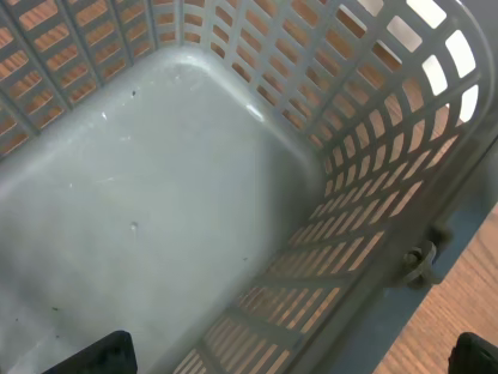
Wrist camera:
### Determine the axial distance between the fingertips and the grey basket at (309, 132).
0.327 m

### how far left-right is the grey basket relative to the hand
0.019 m right

